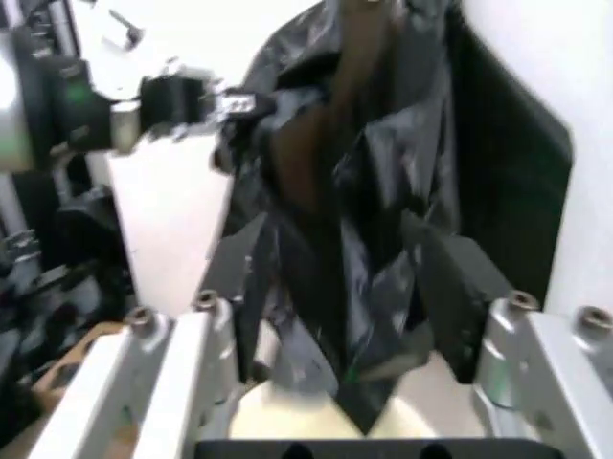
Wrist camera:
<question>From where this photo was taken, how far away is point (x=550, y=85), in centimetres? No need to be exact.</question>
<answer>31 cm.</answer>
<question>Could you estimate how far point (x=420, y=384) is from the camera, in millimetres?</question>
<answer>470 mm.</answer>
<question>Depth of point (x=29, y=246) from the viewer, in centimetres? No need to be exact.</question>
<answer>100 cm.</answer>
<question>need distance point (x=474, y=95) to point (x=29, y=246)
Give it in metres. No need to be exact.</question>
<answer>1.28 m.</answer>
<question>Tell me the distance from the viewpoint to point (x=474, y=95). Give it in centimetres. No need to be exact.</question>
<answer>33 cm.</answer>
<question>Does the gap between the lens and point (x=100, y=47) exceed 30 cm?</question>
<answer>Yes.</answer>
